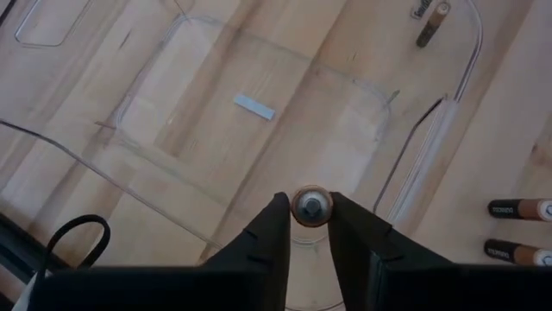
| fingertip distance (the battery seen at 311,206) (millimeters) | 16 |
